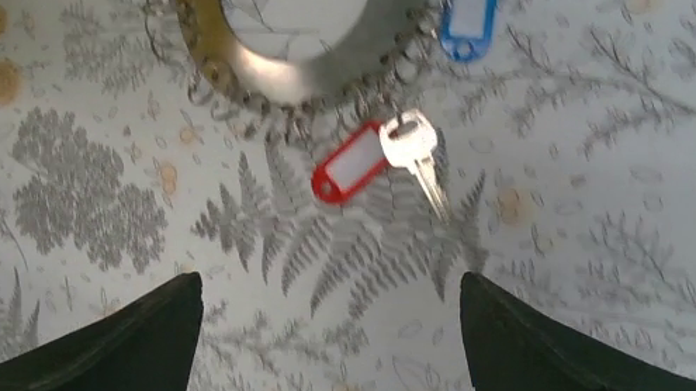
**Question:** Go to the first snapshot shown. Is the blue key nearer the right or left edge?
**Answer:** Right

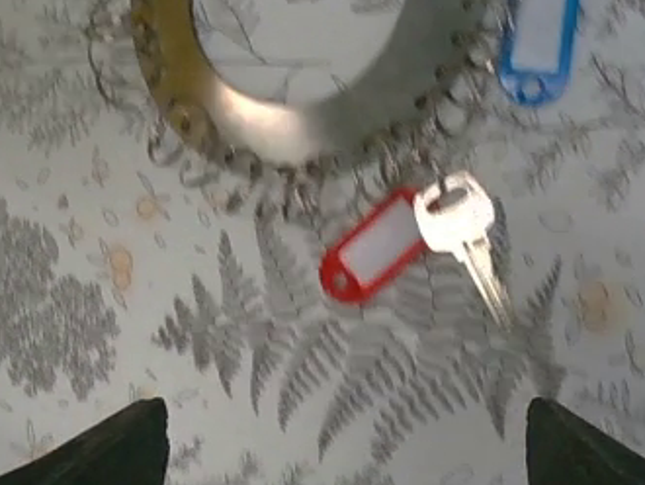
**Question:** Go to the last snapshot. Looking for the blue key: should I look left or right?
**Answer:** Right

